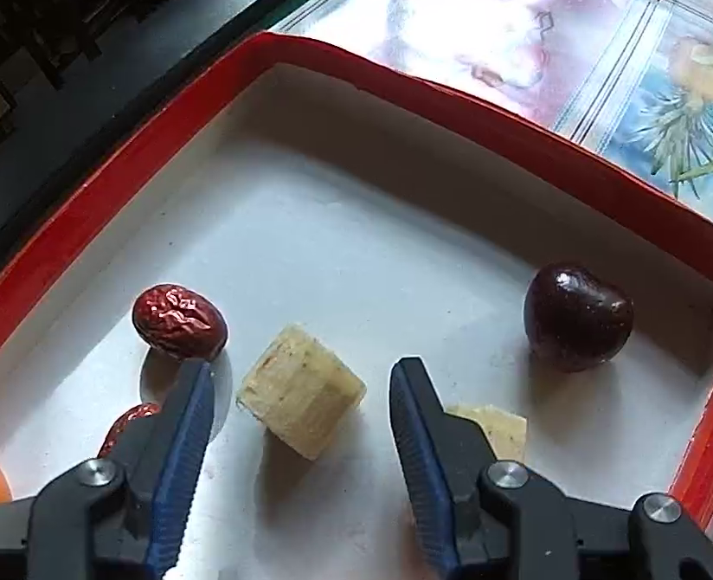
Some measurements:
**is the camera less than 20 inches away from the spot at x=690, y=89
(yes/no)**
Yes

**how far away is the spot at x=634, y=260 from the camera in this shot**
I'd say 5.8 inches.

**Is the spot at x=14, y=408 or is the spot at x=286, y=363 the farther one from the camera?**
That's the spot at x=14, y=408.

**Tell me how far it is between the spot at x=286, y=363 and the spot at x=634, y=260.**
Best guess: 4.2 inches.

